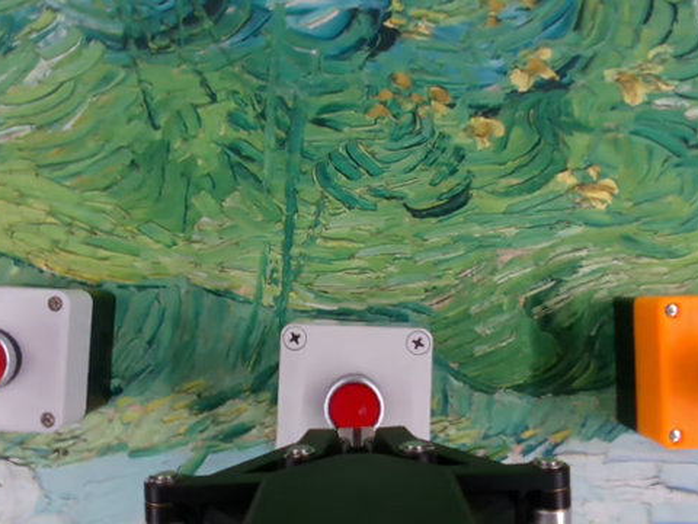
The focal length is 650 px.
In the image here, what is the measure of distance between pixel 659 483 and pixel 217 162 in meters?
0.331

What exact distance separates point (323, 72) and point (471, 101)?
0.304 ft

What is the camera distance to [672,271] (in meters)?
0.397

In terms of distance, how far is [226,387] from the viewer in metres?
0.398

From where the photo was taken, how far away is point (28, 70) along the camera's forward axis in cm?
40.7

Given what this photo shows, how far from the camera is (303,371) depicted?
317mm

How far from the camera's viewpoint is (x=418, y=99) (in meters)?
0.404

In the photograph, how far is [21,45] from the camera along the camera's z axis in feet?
1.336

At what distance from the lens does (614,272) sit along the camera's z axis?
1.305 feet

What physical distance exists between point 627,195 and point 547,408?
138 millimetres

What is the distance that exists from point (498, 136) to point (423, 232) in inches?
2.93

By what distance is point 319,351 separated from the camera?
0.318m

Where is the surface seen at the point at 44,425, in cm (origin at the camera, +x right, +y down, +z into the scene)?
(-15.2, 8.2, 33.2)

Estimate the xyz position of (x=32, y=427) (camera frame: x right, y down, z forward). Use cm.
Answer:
(-15.8, 8.3, 33.2)

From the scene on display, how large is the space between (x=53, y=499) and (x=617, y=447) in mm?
341

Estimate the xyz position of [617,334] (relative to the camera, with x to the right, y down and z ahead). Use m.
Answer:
(0.160, 0.043, 0.390)

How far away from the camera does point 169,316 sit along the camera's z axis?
400mm

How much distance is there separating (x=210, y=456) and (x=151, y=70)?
0.236m
